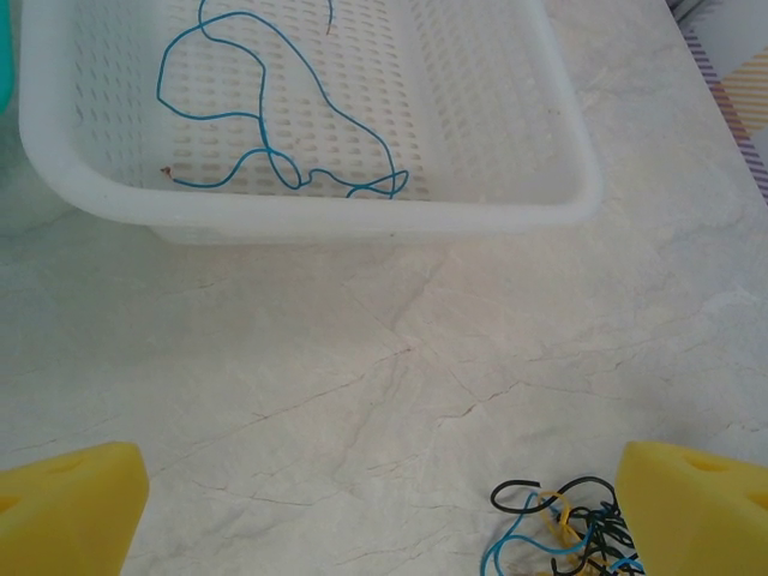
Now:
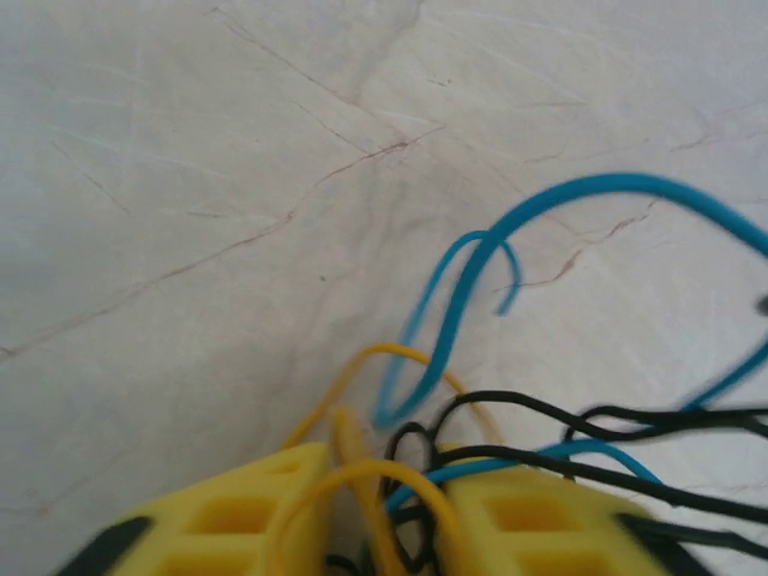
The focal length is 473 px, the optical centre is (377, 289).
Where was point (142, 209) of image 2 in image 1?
[310, 368]
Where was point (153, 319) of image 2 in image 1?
[311, 411]
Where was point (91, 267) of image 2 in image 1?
[292, 388]
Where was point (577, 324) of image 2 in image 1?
[468, 435]
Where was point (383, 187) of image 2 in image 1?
[398, 368]
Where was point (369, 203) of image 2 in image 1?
[392, 374]
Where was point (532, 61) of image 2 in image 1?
[468, 314]
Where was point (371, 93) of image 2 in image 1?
[399, 325]
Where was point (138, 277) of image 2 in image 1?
[307, 394]
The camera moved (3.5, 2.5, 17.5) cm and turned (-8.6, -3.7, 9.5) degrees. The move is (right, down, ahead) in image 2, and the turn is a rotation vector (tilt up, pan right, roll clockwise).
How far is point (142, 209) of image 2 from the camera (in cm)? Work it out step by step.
Same point in image 1: (310, 368)
Lens distortion: small
Corrected for the turn = (310, 368) rotated by (8.6, 3.7, -9.5) degrees = (349, 304)
Shift in x = 349 − 142 = 207 px
Pixels from centre = 349 − 377 = -28 px
Depth = (focal length × move right − pixels from centre × move ahead) ÷ shift = (473 × 3.5 − (-28) × 17.5) ÷ 207 = (1655.5 − (-490)) ÷ 207 = 2145.5 ÷ 207 = 10.4 cm
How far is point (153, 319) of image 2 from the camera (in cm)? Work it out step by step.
Same point in image 1: (311, 411)
Lens distortion: small
Corrected for the turn = (311, 411) rotated by (8.6, 3.7, -9.5) degrees = (358, 344)
Shift in x = 358 − 153 = 205 px
Pixels from centre = 358 − 377 = -19 px
Depth = (focal length × move right − pixels from centre × move ahead) ÷ shift = (473 × 3.5 − (-19) × 17.5) ÷ 205 = (1655.5 − (-332.5)) ÷ 205 = 1988 ÷ 205 = 9.7 cm
